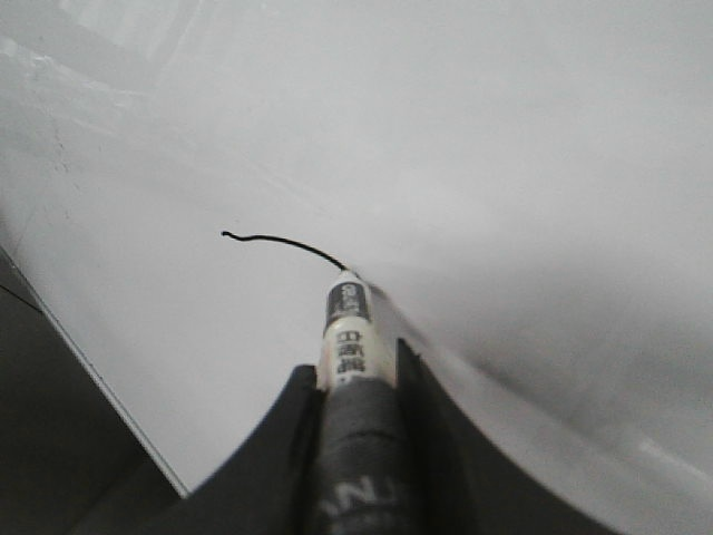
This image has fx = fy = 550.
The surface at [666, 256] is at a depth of 13 cm.
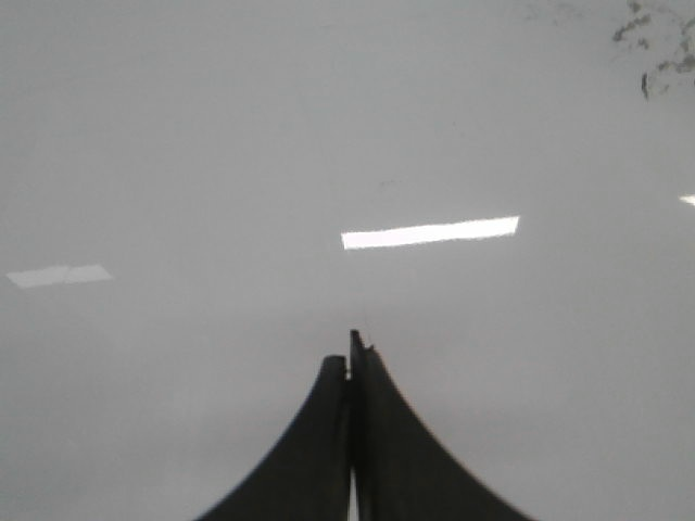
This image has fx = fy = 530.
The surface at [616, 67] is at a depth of 32 cm.
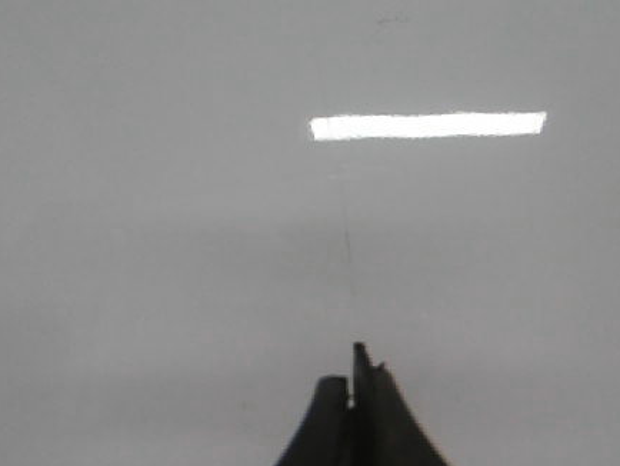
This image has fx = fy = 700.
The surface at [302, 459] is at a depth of 9 cm.
